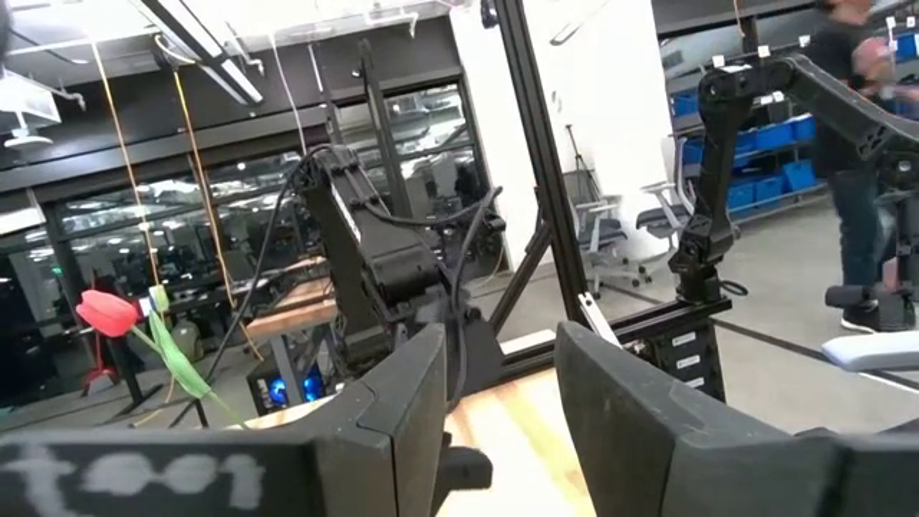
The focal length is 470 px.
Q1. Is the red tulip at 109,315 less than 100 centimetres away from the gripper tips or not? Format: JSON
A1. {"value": true}

